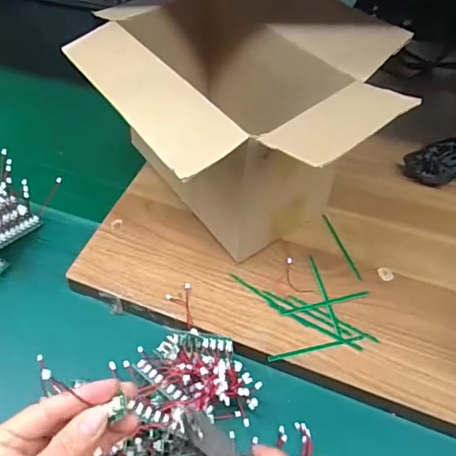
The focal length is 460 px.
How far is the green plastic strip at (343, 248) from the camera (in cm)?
48.8
